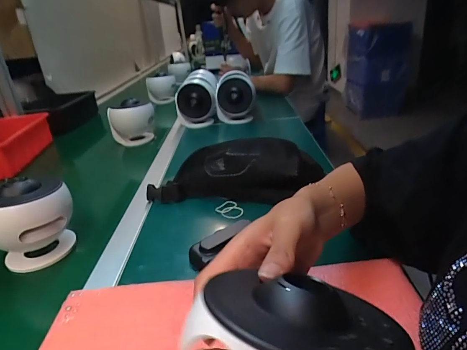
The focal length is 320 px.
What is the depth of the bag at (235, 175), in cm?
58.1
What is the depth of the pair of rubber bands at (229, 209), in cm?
53.6
